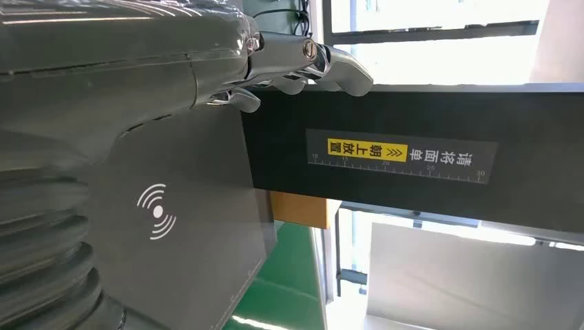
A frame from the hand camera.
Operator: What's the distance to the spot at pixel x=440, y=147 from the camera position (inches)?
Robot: Looks like 12.5 inches.
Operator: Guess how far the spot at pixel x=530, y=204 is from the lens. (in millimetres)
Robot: About 310 millimetres.
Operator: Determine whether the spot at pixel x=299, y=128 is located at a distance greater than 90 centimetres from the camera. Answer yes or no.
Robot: no
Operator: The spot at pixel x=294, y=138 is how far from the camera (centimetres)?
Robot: 38.7 centimetres, roughly.
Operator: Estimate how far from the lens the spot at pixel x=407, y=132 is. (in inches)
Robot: Looks like 12.8 inches.
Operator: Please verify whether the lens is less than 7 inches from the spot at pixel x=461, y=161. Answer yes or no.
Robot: no
